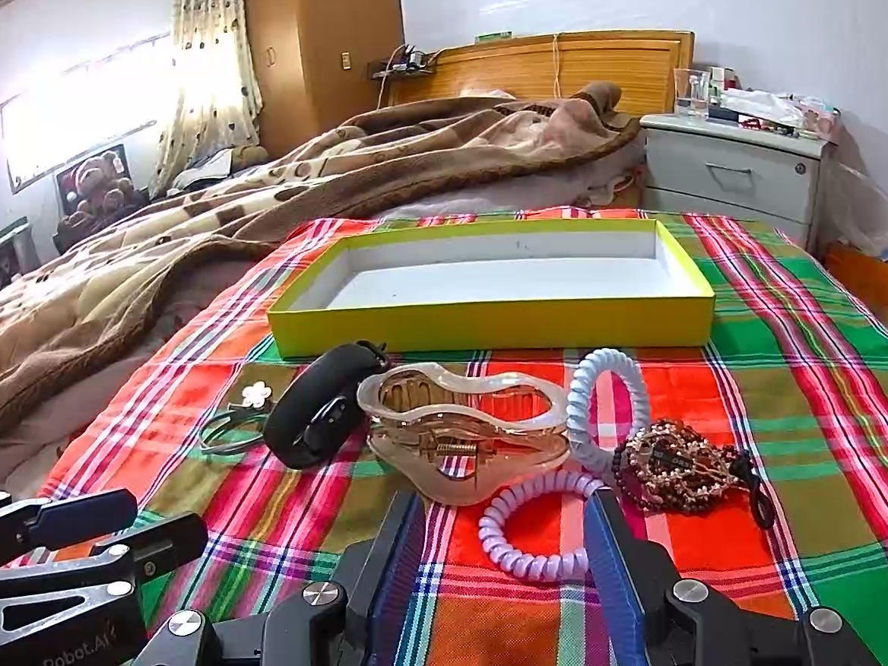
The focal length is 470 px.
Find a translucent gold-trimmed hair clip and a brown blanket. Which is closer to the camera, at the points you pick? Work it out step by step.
Translucent gold-trimmed hair clip: pixel (459, 436), depth ≈ 17.8 cm
Brown blanket: pixel (134, 267), depth ≈ 63.2 cm
Depths: 17.8 < 63.2
Closer to the camera: translucent gold-trimmed hair clip
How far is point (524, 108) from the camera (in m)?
1.157
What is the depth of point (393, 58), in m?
1.694
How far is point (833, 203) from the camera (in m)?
0.880
